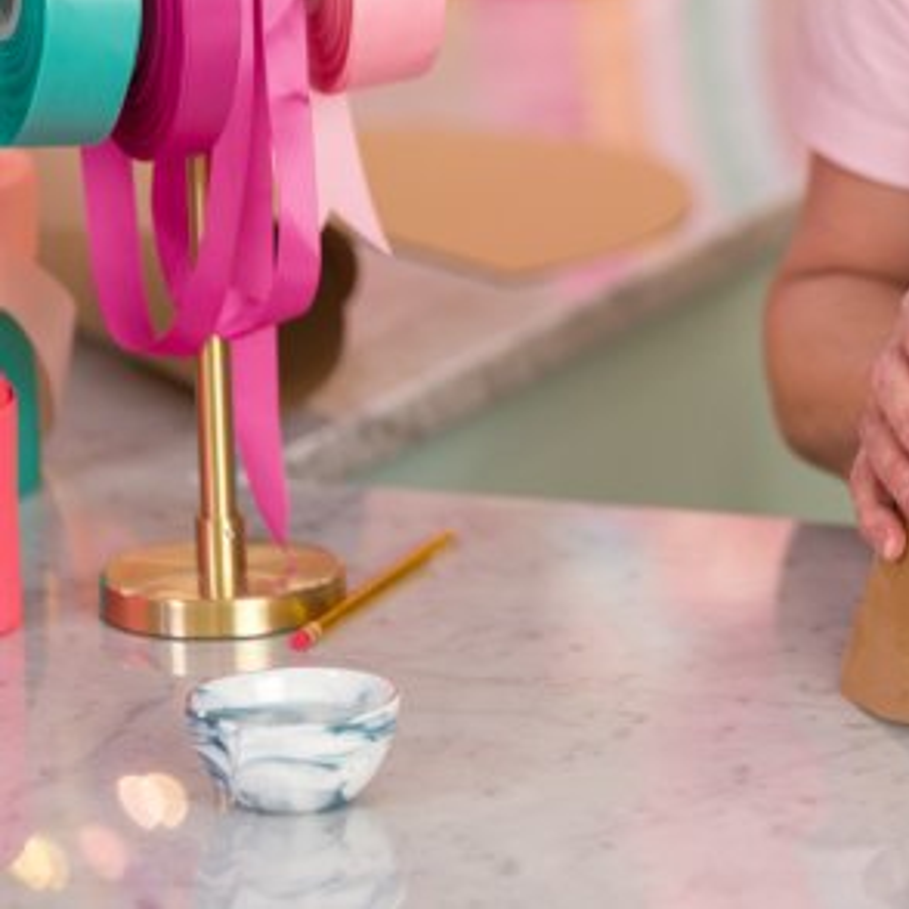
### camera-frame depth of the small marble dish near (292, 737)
1.99 m

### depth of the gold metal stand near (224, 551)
2.24 m

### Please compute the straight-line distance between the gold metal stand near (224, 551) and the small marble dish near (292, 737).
0.26 m

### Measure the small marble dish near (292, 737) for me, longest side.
0.09 m

